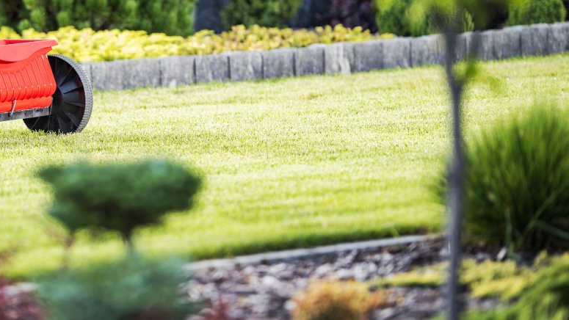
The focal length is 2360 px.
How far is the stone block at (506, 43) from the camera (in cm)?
1743.7
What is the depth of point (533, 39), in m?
17.58
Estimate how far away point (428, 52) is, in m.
16.95
